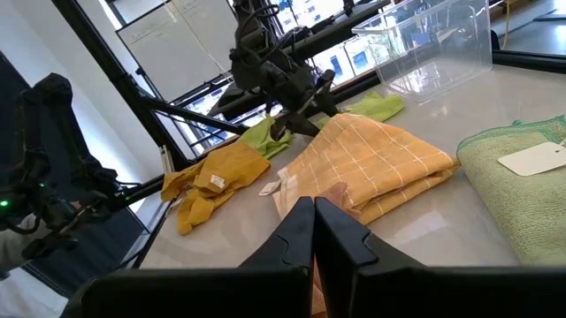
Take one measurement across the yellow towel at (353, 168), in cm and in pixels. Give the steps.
Actual span ≈ 22.0 cm
Opposite edges: (291, 163), (448, 177)
Apparent span = √((448 − 291)² + (177 − 163)²) = 158 px
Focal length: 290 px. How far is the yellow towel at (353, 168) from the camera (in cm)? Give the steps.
Depth = focal length × actual span ÷ apparent span = 290 × 22.0 ÷ 158 = 40.4 cm
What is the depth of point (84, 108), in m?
2.909
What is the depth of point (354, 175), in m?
0.347
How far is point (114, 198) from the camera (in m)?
0.847
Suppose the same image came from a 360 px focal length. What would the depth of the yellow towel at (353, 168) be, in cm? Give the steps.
Depth = focal length × actual span ÷ apparent span = 360 × 22.0 ÷ 158 = 50.1 cm
